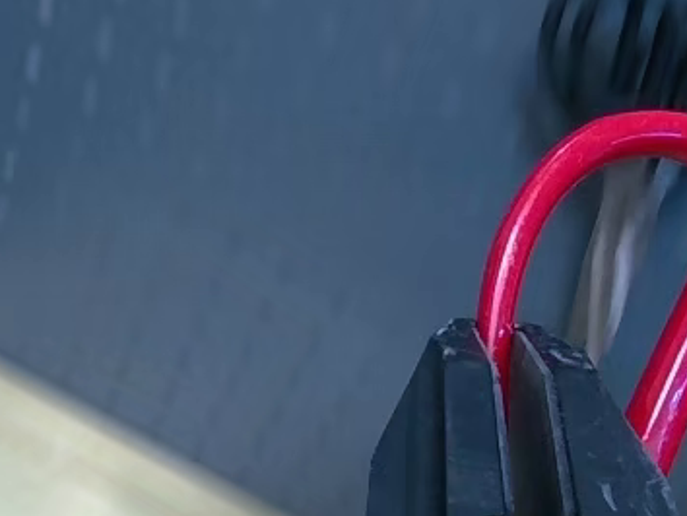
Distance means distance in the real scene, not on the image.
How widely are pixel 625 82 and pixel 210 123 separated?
0.150 metres

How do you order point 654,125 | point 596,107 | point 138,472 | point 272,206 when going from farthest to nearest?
point 138,472
point 272,206
point 596,107
point 654,125

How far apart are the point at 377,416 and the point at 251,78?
14.9 cm

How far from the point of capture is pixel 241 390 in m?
0.345

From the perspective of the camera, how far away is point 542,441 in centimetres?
8.8

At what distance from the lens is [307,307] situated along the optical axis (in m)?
0.313

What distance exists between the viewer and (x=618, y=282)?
0.245 metres

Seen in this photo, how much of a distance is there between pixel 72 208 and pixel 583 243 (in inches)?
7.97

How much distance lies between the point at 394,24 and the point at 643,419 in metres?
0.176

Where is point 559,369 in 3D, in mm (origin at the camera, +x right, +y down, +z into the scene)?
(29, 15, 99)

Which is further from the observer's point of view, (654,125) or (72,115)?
(72,115)

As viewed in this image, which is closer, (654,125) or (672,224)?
(654,125)

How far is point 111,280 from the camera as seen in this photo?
0.337 metres

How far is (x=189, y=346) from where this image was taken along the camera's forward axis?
13.46 inches

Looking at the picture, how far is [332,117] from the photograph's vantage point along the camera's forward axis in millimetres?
272

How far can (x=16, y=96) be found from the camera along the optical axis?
30.8 cm

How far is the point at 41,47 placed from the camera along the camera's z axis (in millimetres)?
295

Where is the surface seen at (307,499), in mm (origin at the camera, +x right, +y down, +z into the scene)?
(-18, 117, 366)

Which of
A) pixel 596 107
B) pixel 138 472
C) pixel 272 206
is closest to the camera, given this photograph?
pixel 596 107

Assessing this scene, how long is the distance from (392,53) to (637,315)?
0.127 m

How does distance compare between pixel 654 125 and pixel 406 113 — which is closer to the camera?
pixel 654 125

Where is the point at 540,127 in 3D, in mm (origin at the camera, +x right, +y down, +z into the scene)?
(64, -43, 249)
